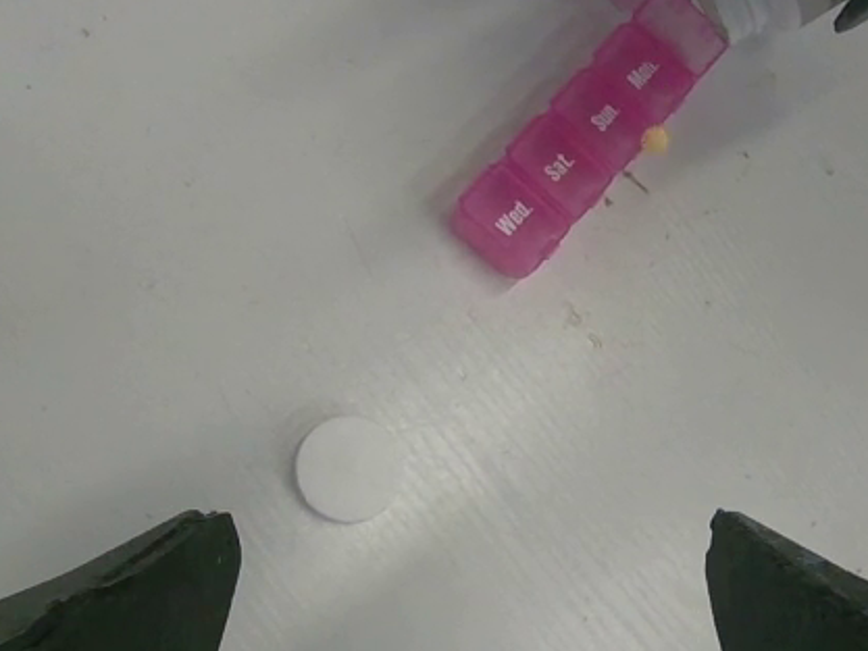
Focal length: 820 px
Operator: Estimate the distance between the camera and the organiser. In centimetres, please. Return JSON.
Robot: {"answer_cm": 31.8}
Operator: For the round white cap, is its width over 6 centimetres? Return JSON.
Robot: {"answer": false}
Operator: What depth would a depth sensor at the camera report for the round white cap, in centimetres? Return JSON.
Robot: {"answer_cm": 30.1}
